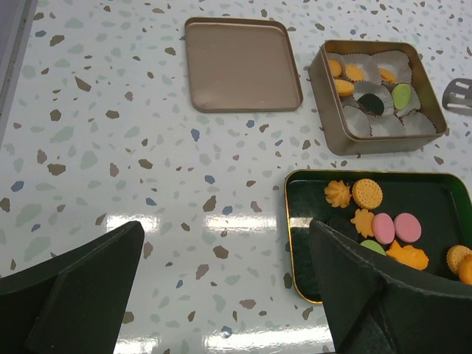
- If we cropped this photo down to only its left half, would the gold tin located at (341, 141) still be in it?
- no
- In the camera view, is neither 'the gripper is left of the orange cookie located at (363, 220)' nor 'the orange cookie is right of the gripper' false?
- yes
